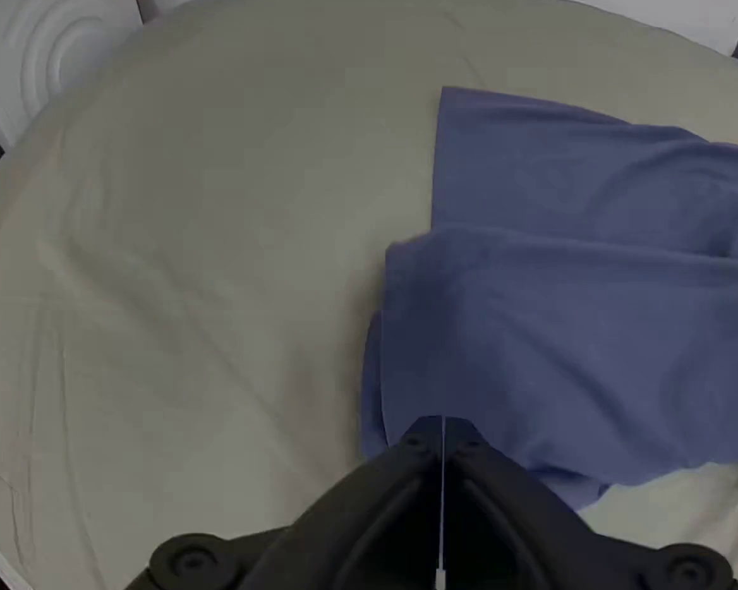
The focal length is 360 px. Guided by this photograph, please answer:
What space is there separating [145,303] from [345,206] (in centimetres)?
14.9

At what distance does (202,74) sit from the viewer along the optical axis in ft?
1.262

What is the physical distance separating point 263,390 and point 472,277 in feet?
0.408

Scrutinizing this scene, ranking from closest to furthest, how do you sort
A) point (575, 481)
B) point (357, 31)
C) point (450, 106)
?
point (575, 481) < point (450, 106) < point (357, 31)

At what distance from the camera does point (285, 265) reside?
0.214 meters

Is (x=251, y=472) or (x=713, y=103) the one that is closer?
(x=251, y=472)

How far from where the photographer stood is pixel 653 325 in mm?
160

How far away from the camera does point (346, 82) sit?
12.70 inches

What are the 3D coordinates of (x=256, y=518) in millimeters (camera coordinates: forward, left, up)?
(148, 58, -105)

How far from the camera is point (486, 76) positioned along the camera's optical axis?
31.5cm

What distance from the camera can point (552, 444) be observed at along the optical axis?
0.469ft

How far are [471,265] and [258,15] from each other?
65.7 centimetres

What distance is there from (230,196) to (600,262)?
0.255 m

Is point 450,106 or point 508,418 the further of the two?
point 450,106

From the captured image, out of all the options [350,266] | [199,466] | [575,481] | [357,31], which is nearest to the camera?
[575,481]

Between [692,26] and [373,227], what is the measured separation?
1130mm

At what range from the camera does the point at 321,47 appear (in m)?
0.386

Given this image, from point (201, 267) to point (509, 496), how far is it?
0.215 m

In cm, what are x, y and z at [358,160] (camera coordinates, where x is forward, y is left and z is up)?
(25.5, 1.0, 9.9)

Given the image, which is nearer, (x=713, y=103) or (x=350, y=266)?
(x=350, y=266)

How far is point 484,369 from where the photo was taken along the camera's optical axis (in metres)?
0.163

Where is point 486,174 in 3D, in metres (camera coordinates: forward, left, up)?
(0.230, -0.080, 0.085)

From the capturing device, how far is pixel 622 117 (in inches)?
10.61
